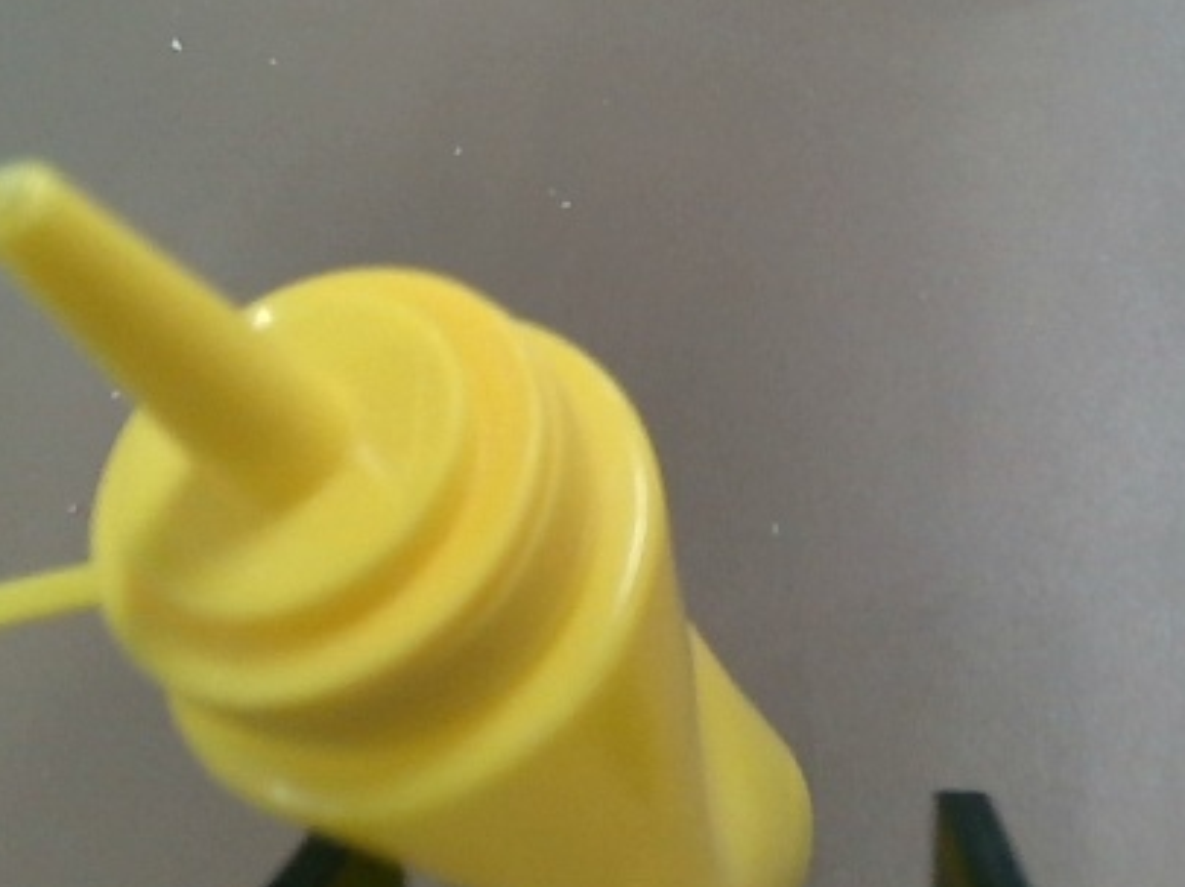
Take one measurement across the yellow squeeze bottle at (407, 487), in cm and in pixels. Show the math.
True size ≈ 4.4 cm
Edges: (264, 805), (490, 306)
Apparent size = √((490 - 264)² + (805 - 306)²) = 548 px
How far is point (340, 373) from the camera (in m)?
0.09
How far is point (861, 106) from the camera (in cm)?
30.6
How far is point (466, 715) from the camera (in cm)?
8.4
